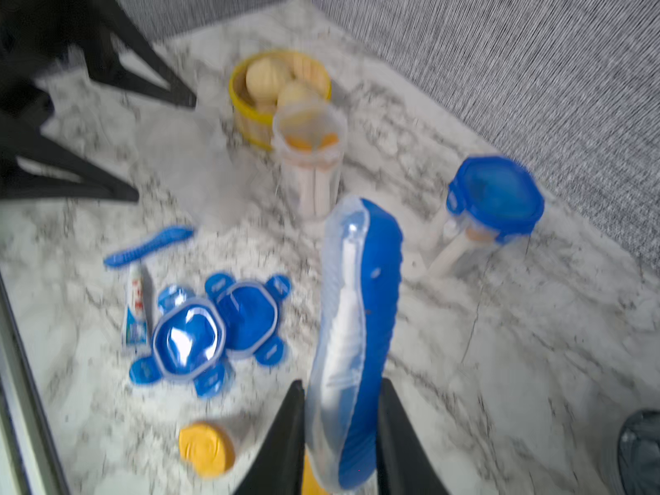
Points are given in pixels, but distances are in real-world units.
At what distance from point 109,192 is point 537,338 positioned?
459 millimetres

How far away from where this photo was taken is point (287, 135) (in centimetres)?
31.3

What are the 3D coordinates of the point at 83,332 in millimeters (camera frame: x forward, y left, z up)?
(335, 284, -91)

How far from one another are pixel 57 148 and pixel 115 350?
0.875 feet

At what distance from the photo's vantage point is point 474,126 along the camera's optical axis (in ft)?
1.74

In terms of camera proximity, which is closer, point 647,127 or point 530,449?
point 530,449

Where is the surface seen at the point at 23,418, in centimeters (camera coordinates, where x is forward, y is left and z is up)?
(29.6, 30.8, -16.1)

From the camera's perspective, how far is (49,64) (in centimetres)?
16.5

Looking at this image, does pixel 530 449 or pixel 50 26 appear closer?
pixel 50 26

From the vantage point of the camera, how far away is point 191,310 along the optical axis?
1.106 ft

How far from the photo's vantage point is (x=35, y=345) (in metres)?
0.33

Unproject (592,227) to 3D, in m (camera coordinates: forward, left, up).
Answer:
(0.425, -0.422, 0.029)

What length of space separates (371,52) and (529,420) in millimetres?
688

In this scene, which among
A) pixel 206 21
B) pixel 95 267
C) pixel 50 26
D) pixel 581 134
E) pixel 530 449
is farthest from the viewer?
pixel 206 21

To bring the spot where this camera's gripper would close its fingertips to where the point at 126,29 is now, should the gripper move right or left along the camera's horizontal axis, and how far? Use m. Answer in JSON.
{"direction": "left", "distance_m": 0.132}

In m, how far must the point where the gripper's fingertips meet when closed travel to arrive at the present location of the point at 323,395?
0.02

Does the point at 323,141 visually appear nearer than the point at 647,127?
Yes

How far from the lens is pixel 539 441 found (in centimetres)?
30.4

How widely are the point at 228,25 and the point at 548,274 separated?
79.2 centimetres

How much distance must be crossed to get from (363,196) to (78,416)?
41.7 centimetres

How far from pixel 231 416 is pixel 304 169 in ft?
0.85

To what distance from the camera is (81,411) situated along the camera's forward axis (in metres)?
0.30

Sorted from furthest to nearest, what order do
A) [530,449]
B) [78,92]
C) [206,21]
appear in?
[206,21]
[78,92]
[530,449]

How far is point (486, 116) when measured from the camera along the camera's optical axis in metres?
0.51

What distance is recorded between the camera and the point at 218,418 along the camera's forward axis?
303mm

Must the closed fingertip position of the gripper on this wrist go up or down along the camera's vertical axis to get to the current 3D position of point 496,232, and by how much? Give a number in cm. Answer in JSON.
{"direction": "up", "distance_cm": 6.2}

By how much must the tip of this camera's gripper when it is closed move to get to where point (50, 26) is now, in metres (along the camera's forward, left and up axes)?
(0.064, 0.164, 0.166)
